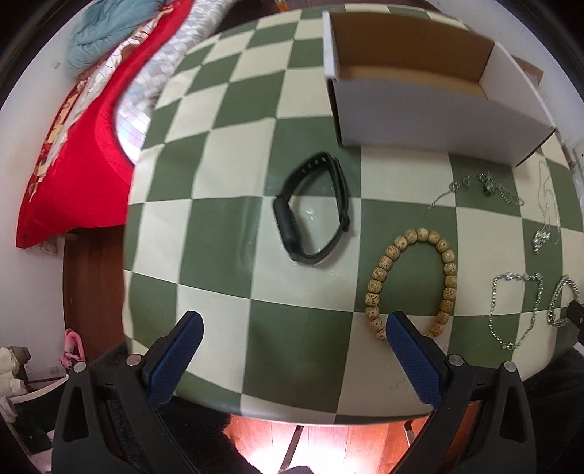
Which is nearest the camera out of the surface at x=241, y=168 and the surface at x=466, y=189?
The surface at x=466, y=189 is nearer the lens.
Which is nearest the camera out of the surface at x=302, y=211 and the surface at x=298, y=246?
The surface at x=298, y=246 is nearer the lens.
Which is nearest the camera out of the surface at x=198, y=94 and the surface at x=381, y=240?
The surface at x=381, y=240 is nearer the lens.
how about the surface at x=422, y=326, is it farther than 30cm from the camera
No
Q: distance between the surface at x=381, y=240 and the surface at x=302, y=211?
It's about 6.1cm.
Measure how far the surface at x=466, y=189 and the surface at x=422, y=326 are from each other.
roughly 11.0cm
